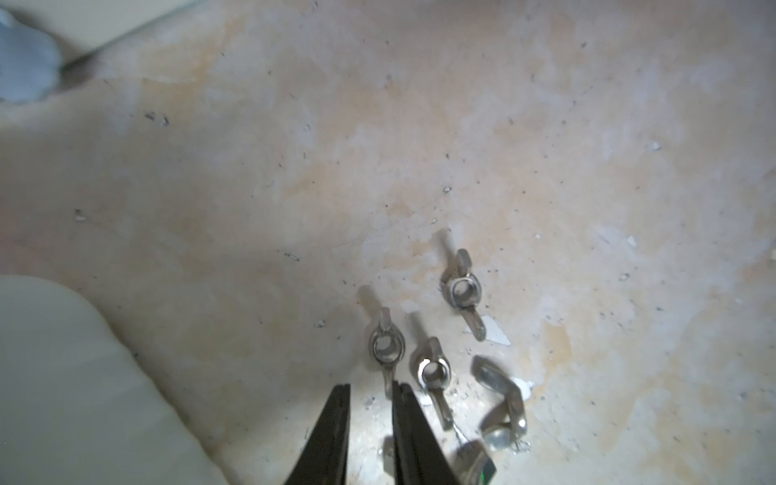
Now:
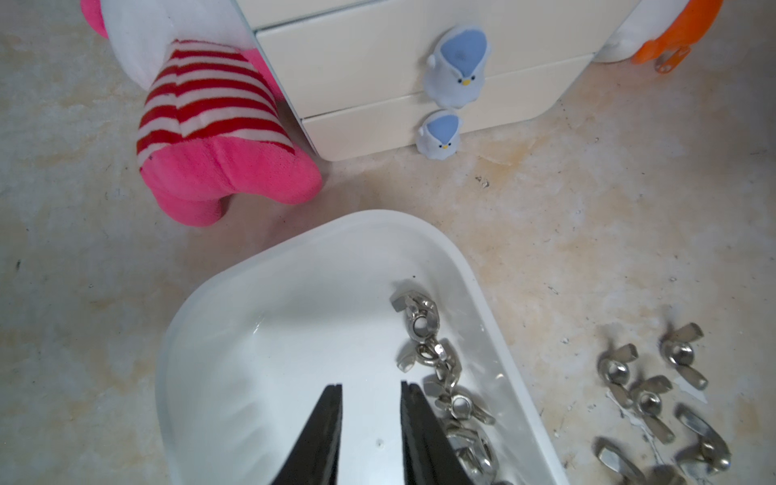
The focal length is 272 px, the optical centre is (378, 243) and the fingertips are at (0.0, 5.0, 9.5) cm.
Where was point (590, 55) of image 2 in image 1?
out of view
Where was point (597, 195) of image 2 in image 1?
[329, 94]
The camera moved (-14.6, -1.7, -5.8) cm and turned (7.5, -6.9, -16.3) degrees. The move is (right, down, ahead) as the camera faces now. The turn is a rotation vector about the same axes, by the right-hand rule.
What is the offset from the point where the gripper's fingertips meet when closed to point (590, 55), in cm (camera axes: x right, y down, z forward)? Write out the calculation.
Same point in image 1: out of view, so can't triangulate
Estimated depth ≈ 15.1 cm
Right of the camera ≈ 11.9 cm
Down from the camera ≈ -9.8 cm
Offset = (right, down, depth) - fingertips = (11.9, -9.8, 15.1) - (0.0, 5.0, 9.5) = (11.9, -14.8, 5.6) cm
Is that point where the fingertips would close? no
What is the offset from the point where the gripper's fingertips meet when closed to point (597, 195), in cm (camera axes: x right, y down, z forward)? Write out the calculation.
Same point in image 1: (329, 94)
Lens distortion: small
With the camera's turn undone = (329, 94) rotated by (-7.5, 6.9, 16.3) degrees = (400, 135)
Shift in x = 400 - 597 = -197 px
Pixels from centre = 400 - 378 = 22 px
Depth = (focal length · move right - pixels from centre · move ahead) / shift = (272 · (-14.6) - 22 · (-5.8)) / (-197) = (-3971.2 - (-127.6)) / (-197) = -3843.6 / (-197) = 19.5 cm
Right of the camera ≈ 15.8 cm
Down from the camera ≈ -3.2 cm
Offset = (right, down, depth) - fingertips = (15.8, -3.2, 19.5) - (0.0, 5.0, 9.5) = (15.8, -8.2, 10.0) cm
Is that point where the fingertips would close? no
